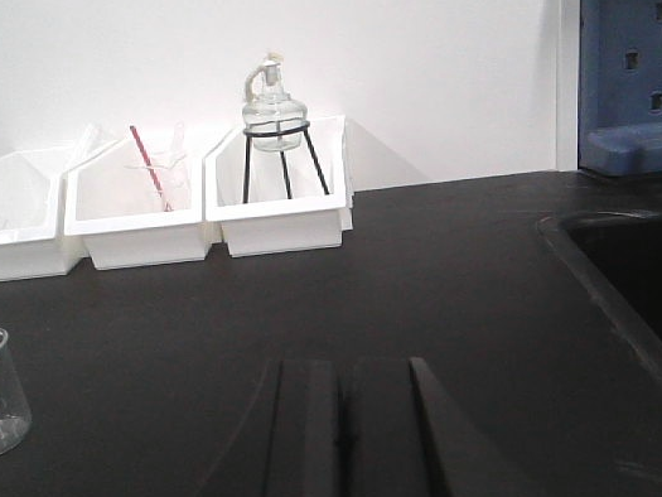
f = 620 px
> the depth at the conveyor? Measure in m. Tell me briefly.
The camera can't see the conveyor from here.
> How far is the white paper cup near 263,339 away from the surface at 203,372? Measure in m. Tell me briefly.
There isn't a white paper cup in this view.
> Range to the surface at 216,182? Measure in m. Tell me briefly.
The surface at 216,182 sits 0.686 metres from the camera.
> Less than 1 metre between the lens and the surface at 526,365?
yes
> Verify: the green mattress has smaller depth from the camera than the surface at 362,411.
I can't spot any green mattress.
